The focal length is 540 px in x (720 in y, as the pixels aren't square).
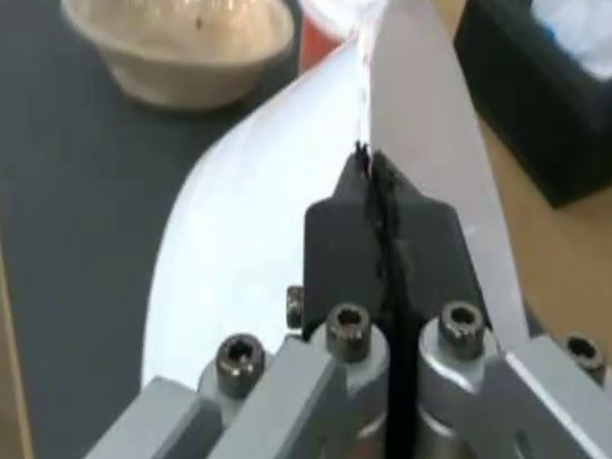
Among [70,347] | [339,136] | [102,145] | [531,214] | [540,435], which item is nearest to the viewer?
[540,435]

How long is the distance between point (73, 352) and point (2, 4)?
1.136 feet

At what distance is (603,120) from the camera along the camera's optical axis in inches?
20.46

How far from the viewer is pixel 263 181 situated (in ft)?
0.547

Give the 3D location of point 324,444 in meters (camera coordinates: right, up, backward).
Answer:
(0.003, -0.023, -0.079)

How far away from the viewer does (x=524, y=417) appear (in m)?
0.076

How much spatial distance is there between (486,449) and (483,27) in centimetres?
58.1

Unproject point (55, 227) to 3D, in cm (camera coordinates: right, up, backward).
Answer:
(-19.9, 0.2, -43.4)

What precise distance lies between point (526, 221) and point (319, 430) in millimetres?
523

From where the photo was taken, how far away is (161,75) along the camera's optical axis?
1.566ft

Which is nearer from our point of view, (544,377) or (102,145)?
(544,377)

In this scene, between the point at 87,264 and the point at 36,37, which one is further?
the point at 36,37

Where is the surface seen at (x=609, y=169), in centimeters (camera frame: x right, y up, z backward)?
(33.3, 5.0, -57.5)

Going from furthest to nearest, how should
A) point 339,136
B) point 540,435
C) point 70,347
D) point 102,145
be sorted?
point 102,145 > point 70,347 > point 339,136 > point 540,435

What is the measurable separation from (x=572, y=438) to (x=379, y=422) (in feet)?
0.110

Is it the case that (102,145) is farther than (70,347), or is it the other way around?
(102,145)

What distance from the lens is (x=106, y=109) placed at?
20.39 inches

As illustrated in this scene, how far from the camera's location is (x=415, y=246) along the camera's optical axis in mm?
113

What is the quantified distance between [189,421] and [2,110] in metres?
0.498

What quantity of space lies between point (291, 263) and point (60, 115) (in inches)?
16.71

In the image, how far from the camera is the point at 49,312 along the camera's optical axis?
39.4 cm

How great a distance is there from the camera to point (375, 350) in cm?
9.2

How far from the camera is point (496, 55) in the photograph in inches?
23.49
